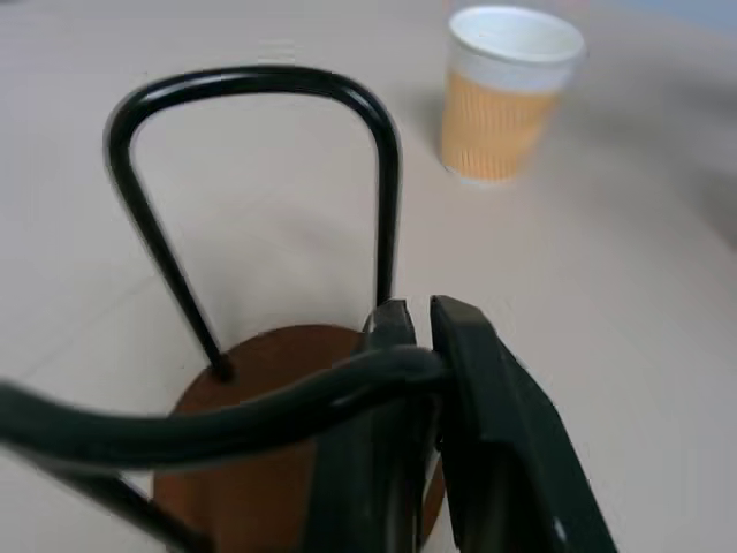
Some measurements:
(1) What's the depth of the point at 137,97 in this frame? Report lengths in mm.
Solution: about 88mm
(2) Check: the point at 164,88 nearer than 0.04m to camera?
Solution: no
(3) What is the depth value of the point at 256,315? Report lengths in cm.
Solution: about 21.5cm
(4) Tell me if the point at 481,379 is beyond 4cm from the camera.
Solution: yes
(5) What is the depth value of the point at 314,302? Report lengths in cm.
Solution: about 22.2cm
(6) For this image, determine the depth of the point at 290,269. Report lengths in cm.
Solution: about 23.7cm
